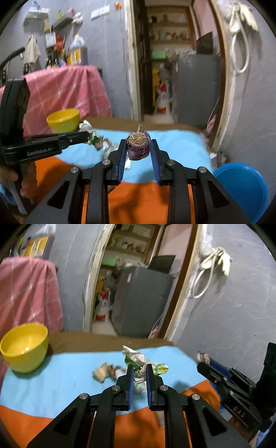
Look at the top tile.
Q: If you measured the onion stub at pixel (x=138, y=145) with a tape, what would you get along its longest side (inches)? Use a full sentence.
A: Judging from the image, the onion stub at pixel (x=138, y=145) is about 1.5 inches long.
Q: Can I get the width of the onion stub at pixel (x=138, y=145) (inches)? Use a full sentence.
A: The onion stub at pixel (x=138, y=145) is approximately 1.0 inches in width.
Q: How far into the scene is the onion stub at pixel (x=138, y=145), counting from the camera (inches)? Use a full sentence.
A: The onion stub at pixel (x=138, y=145) is at a depth of 4.4 inches.
